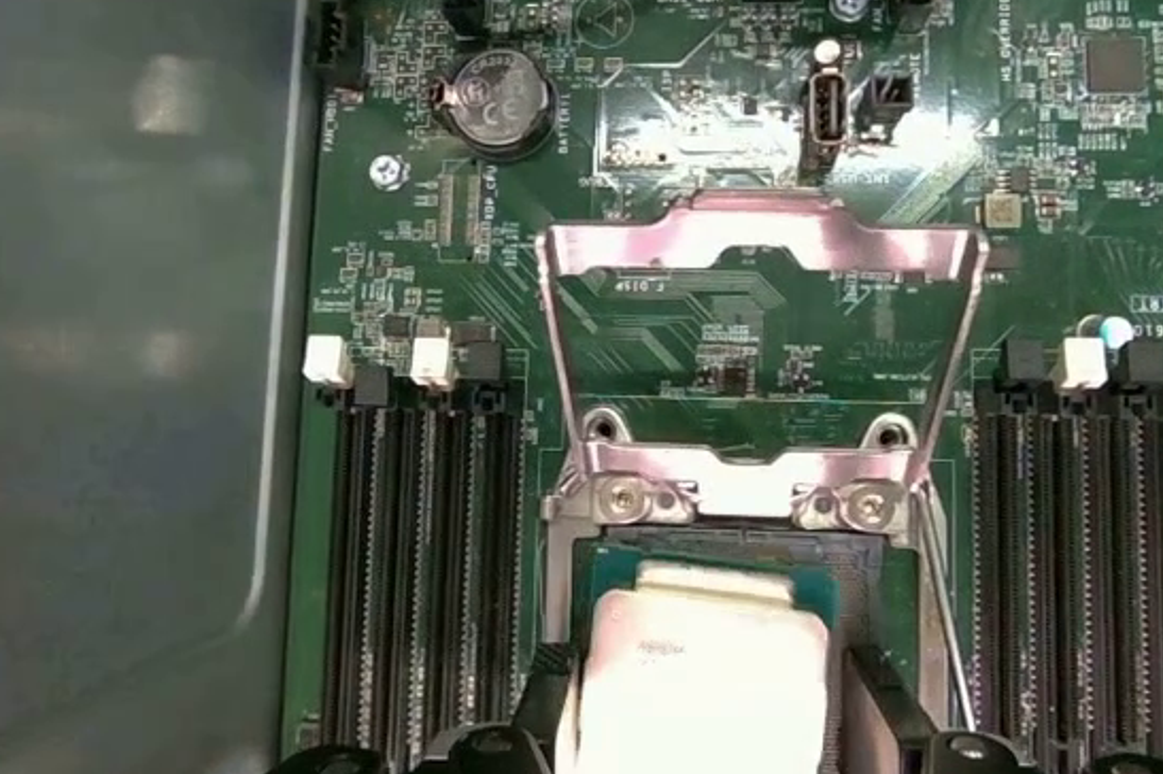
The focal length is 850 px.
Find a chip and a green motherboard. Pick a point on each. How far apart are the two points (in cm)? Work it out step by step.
Chip: at (1117, 73), depth ≈ 16.5 cm
Green motherboard: at (1066, 86), depth ≈ 16.6 cm
Offset in the image plane ≈ 1.0 cm
Depth offset = 16.6 − 16.5 = 0.1 cm
Total distance = √(offset in the image plane² + depth offset²) = √(1.0² + 0.1²) = 1.0 cm
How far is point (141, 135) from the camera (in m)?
0.129
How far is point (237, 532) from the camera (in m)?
0.156
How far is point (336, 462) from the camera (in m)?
0.166
